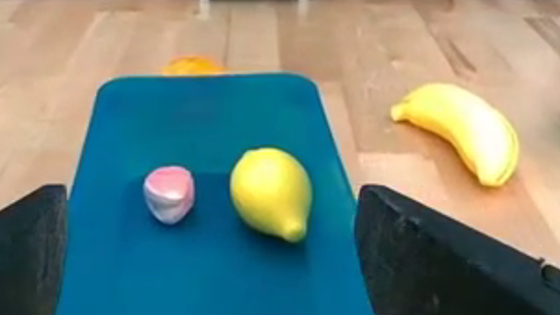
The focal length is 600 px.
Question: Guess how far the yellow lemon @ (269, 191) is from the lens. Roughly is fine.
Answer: About 32 centimeters

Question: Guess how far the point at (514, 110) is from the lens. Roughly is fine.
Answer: About 48 centimeters

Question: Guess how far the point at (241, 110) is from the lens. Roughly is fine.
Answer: About 37 centimeters

